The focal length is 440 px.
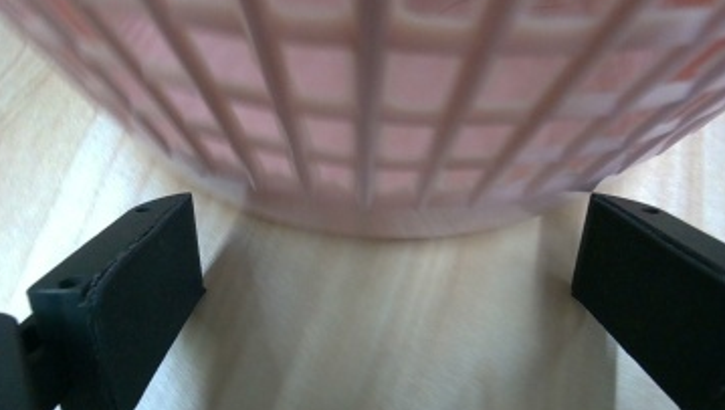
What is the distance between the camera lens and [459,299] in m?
0.097

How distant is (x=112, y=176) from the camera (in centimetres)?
10.5

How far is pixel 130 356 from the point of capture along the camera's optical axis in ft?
0.223

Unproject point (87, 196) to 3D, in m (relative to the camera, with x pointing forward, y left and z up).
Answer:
(0.102, 0.066, 0.002)

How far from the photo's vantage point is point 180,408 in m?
0.095

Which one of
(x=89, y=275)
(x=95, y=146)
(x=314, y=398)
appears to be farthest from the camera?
(x=95, y=146)

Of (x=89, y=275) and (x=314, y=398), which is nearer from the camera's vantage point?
(x=89, y=275)

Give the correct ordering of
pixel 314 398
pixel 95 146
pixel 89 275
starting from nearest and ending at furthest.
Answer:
pixel 89 275, pixel 314 398, pixel 95 146

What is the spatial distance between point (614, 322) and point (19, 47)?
0.181 meters

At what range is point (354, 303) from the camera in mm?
96

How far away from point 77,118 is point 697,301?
0.148 metres

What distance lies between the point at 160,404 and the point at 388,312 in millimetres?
55

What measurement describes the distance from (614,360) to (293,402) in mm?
68

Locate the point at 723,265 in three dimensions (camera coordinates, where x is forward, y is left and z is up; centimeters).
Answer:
(6.6, -5.4, -0.9)

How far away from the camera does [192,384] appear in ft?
0.310

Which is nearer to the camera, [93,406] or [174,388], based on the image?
[93,406]

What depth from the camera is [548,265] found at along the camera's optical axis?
10.0cm

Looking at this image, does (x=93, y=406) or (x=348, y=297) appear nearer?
(x=93, y=406)

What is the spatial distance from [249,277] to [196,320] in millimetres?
14

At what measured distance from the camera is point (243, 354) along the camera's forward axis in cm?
9.1

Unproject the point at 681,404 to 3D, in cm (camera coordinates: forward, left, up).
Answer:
(7.0, -5.0, -3.2)

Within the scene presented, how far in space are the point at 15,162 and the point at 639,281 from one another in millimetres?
142

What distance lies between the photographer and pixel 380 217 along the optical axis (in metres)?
0.101
